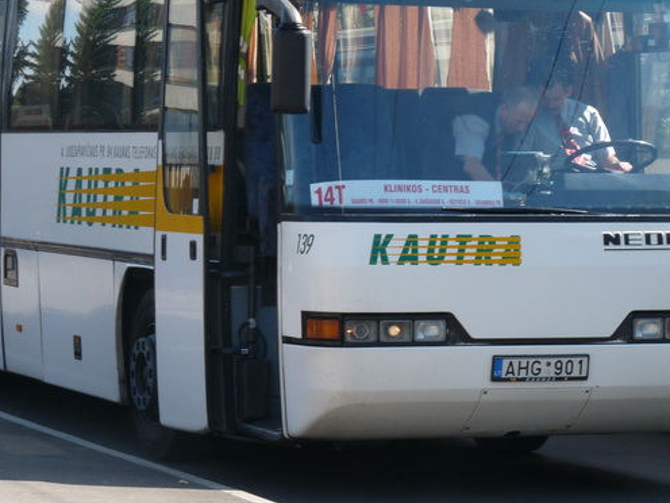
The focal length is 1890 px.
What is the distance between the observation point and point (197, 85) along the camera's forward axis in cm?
1061

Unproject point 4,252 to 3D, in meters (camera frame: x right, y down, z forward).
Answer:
(-2.42, 0.00, 13.89)

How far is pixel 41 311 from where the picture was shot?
43.2ft

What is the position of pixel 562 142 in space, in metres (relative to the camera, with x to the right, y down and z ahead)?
(1.17, -0.56, 9.73)

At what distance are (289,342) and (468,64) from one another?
5.56 ft

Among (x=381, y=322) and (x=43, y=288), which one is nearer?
(x=381, y=322)

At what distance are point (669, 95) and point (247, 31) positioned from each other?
230cm

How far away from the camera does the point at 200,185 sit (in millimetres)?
10479

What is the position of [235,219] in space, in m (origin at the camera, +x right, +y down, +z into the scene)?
(-0.54, -0.17, 10.33)

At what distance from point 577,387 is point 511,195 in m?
1.05

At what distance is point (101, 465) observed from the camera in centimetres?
1107

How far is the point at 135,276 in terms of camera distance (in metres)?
11.6

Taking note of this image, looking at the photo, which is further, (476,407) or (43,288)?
(43,288)

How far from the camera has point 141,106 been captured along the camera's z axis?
455 inches

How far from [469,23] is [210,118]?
5.31 ft

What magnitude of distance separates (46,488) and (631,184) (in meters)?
3.46

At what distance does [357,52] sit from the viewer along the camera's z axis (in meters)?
9.59

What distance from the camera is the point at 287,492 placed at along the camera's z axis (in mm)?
10389

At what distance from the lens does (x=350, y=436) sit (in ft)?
31.5

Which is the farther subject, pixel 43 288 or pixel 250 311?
pixel 43 288

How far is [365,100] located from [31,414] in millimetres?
5351
